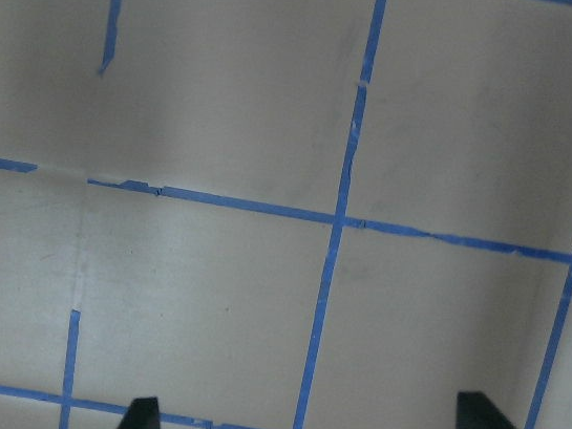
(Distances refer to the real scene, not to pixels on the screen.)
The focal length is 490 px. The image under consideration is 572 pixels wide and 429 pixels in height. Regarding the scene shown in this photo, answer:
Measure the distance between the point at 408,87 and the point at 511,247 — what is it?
18.7cm

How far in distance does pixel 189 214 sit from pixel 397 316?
23.3cm

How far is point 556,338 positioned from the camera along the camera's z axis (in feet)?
1.643

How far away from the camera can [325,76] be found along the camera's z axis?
0.468 meters

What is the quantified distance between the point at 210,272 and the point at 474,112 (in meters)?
0.299

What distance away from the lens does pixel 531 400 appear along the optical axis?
0.509 metres

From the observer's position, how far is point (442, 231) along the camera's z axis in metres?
0.487

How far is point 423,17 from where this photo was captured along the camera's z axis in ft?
1.519

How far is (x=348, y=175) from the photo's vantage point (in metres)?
0.479

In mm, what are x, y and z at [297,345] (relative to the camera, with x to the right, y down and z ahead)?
(12, 135, 499)

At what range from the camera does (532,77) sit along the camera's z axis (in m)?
0.470

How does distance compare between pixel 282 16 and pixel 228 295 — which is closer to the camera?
pixel 282 16

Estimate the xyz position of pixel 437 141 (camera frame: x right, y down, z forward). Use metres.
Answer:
(0.145, -0.070, 0.476)

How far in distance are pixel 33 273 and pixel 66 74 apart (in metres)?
0.201

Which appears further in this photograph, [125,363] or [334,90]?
[125,363]

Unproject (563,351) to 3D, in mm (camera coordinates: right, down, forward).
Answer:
(283, 140, 503)

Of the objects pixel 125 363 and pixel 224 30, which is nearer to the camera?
pixel 224 30

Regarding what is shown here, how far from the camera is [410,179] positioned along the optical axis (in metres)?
0.480

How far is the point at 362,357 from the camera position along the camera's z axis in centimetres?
50.2

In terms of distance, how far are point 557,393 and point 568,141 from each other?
0.258 meters

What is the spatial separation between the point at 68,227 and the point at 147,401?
0.389 metres
